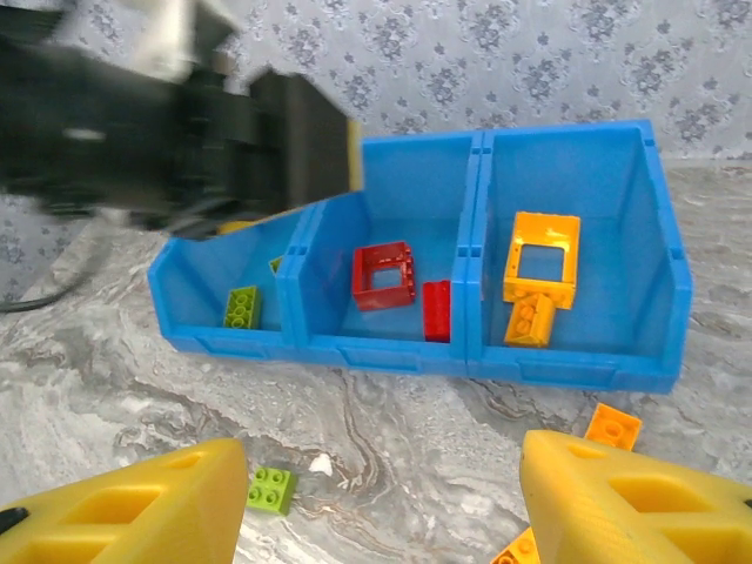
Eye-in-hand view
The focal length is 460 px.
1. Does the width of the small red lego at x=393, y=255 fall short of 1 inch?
Nope.
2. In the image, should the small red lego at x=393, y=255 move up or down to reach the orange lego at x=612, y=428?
Down.
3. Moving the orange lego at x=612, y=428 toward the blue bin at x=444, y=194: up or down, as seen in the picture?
Up.
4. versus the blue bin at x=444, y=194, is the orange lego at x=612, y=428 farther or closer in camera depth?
Closer.
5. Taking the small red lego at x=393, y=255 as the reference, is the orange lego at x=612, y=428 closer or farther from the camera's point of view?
Closer.
